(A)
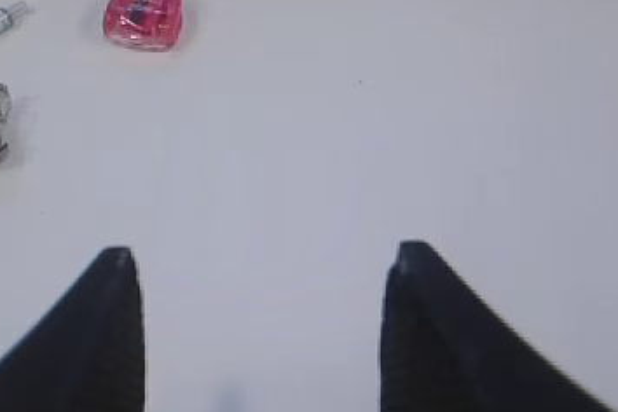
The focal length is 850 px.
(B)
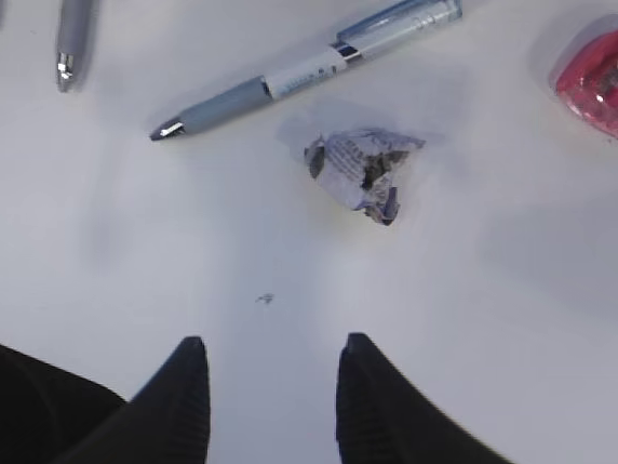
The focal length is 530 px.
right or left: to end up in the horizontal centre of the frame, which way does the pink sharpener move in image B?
Left

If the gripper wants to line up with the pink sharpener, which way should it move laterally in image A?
Left

